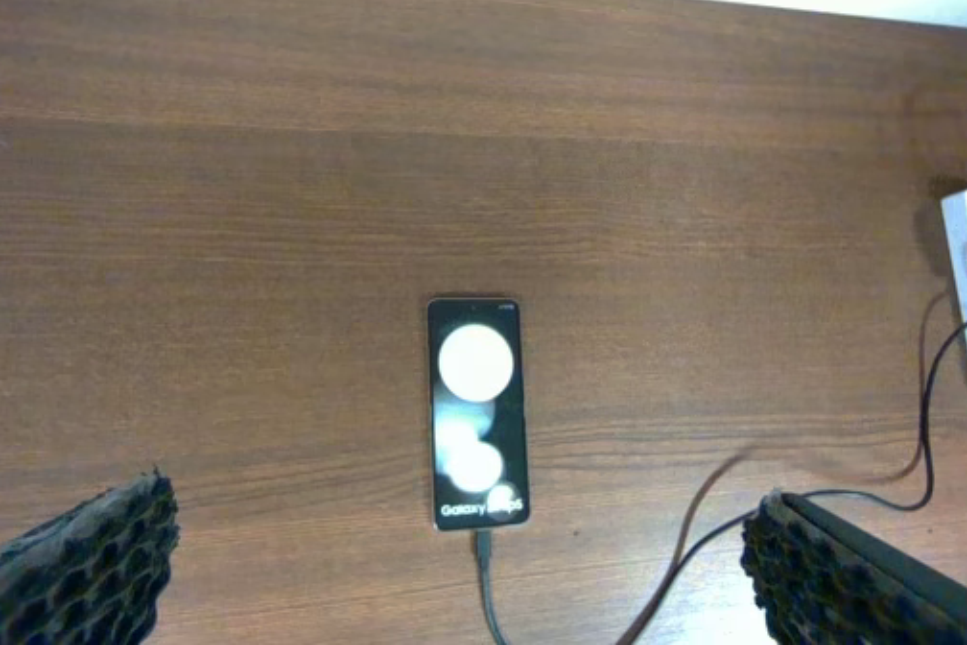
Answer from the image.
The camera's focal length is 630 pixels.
How much lateral travel brings the tool tip in line with the phone?
Answer: right: 0.4 centimetres
Give the along-axis distance from the fingertip plane to the phone.
A: 61.8 centimetres
B: 135.9 centimetres
C: 28.1 centimetres
Answer: C
